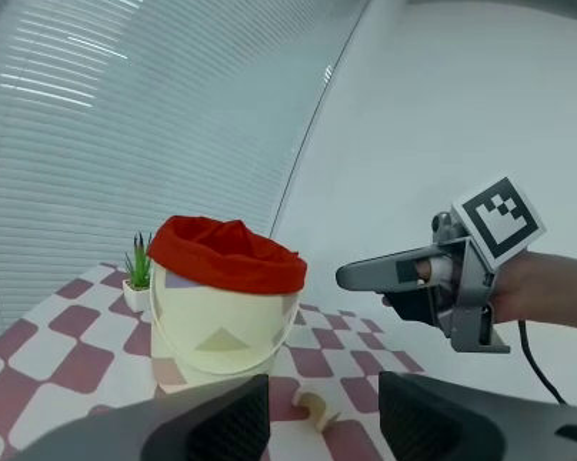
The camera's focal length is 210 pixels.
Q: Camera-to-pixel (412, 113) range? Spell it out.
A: eighty-six centimetres
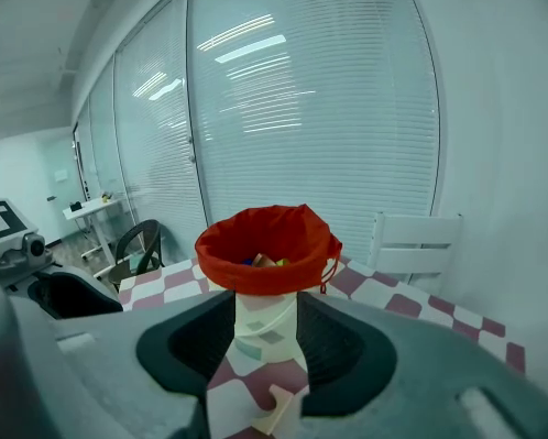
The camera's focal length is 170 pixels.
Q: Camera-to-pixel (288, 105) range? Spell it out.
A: fifty-seven centimetres
